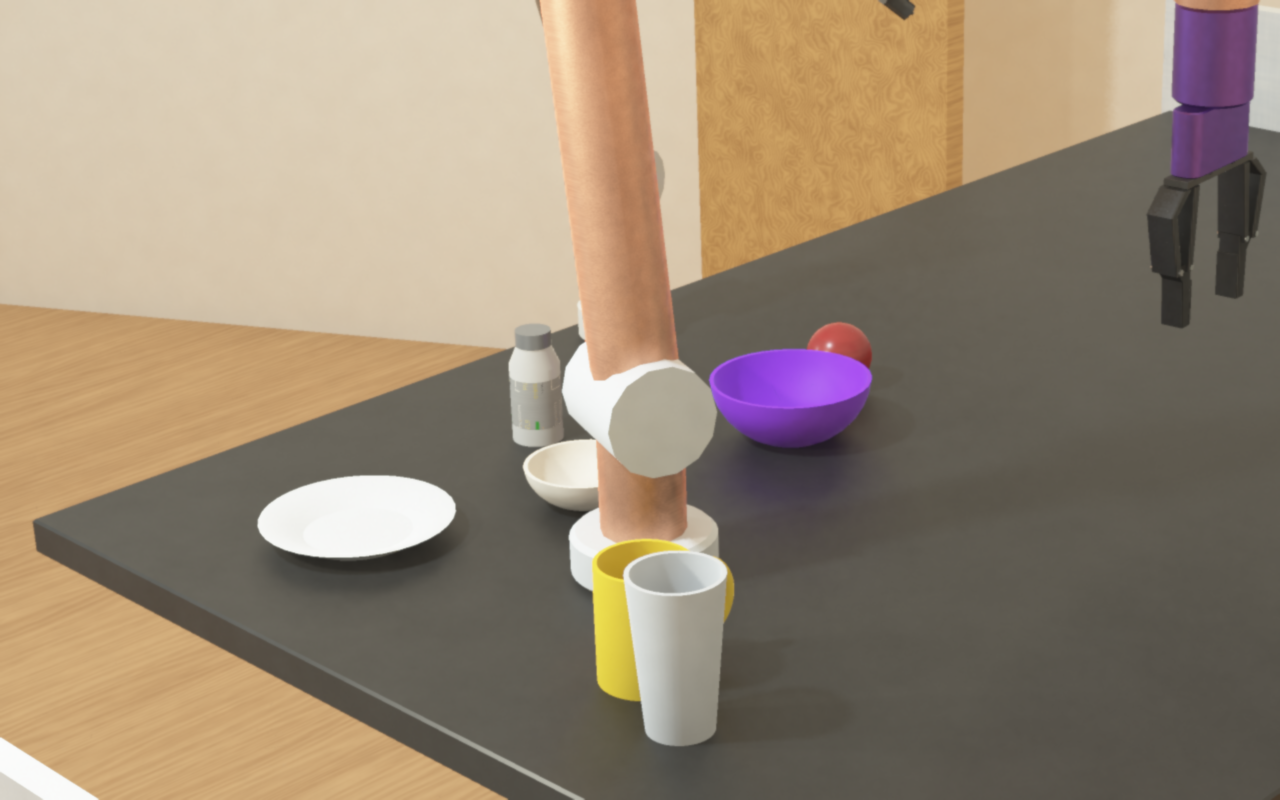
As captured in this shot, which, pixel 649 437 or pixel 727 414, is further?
pixel 727 414

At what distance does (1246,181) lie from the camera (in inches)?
78.00

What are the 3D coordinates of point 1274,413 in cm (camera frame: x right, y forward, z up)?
(52.9, 212.0, -1.1)

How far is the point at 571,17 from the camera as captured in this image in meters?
1.69

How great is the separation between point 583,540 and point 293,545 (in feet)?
0.75

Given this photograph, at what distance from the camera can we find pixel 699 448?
1.81 m

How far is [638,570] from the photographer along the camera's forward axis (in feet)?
5.37

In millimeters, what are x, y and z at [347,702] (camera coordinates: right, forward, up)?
(-201, 1748, -208)

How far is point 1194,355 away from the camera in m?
2.25

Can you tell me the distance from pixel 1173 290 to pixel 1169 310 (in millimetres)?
18

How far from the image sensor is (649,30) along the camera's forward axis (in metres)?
4.33

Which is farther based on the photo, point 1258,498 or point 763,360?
point 763,360

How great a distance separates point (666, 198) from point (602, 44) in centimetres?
274.6

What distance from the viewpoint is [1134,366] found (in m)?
2.23

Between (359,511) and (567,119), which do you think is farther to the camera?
(359,511)

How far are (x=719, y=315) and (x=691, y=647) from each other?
82.0 centimetres

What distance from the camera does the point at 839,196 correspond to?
12.633 ft
